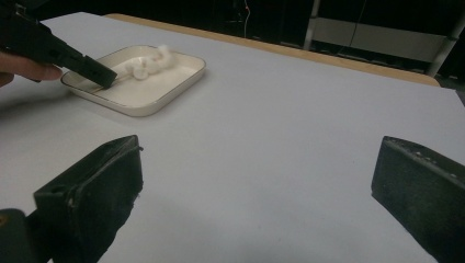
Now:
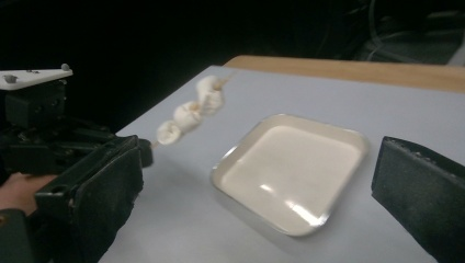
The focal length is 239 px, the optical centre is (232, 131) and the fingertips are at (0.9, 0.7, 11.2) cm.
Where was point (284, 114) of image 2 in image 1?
[147, 45]
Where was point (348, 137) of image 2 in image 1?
[191, 63]
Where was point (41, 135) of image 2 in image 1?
out of view
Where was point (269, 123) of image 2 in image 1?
[133, 51]
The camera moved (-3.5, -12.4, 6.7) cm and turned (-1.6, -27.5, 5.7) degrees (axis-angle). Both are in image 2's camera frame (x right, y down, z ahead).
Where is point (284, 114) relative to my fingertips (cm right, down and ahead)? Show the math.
Match in image 1: (147, 45)
Lens distortion: small
Without the rotation = (147, 45) rotated by (1.6, 27.5, -5.7) degrees = (257, 45)
Shift in y = 45 - 114 = -69 px
Pixels from centre = 45 - 131 = -86 px
Depth = (focal length * move down - pixels from centre * move ahead) / shift = (239 * (-12.4) - (-86) * 6.7) / (-69) = (-2963.6 - (-576.2)) / (-69) = -2387.4 / (-69) = 34.6 cm
Right of the camera = (x - centre x) * depth / focal length = (284 - 232) * 34.6 / 239 = 7.5 cm
Down from the camera = (y - centre y) * depth / focal length = (114 - 131) * 34.6 / 239 = -2.5 cm
Offset = (right, down, depth) - fingertips = (7.5, -2.5, 34.6) - (0.9, 0.7, 11.2) = (6.6, -3.2, 23.4) cm
Between the fingers? no
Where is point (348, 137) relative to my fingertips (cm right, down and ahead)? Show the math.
Match in image 1: (191, 63)
Lens distortion: small
Without the rotation = (191, 63) rotated by (1.6, 27.5, -5.7) degrees = (301, 52)
Shift in y = 52 - 137 = -85 px
Pixels from centre = 52 - 131 = -79 px
Depth = (focal length * move down - pixels from centre * move ahead) / shift = (239 * (-12.4) - (-79) * 6.7) / (-85) = (-2963.6 - (-529.3)) / (-85) = -2434.3 / (-85) = 28.6 cm
Right of the camera = (x - centre x) * depth / focal length = (348 - 232) * 28.6 / 239 = 13.9 cm
Down from the camera = (y - centre y) * depth / focal length = (137 - 131) * 28.6 / 239 = 0.7 cm
Offset = (right, down, depth) - fingertips = (13.9, 0.7, 28.6) - (0.9, 0.7, 11.2) = (13.0, 0.0, 17.4) cm
Between the fingers? no
